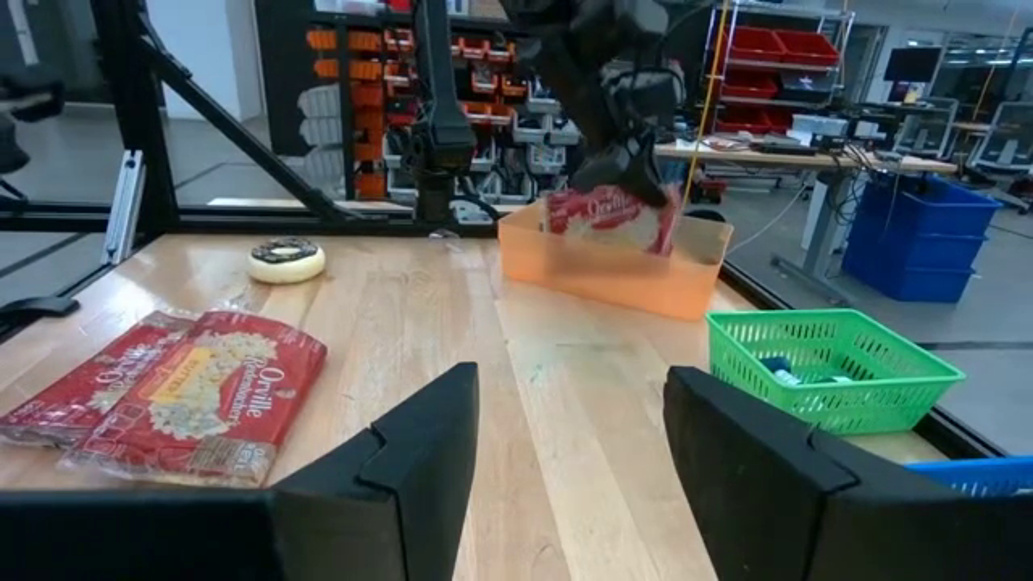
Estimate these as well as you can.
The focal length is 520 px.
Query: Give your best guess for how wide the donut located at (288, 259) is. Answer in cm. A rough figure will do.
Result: 8 cm.
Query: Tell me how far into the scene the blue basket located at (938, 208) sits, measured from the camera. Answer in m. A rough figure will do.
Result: 2.56 m.
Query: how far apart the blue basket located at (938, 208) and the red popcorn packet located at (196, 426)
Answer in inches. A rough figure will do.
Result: 127 in.
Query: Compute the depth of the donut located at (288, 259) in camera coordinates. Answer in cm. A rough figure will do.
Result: 59 cm.
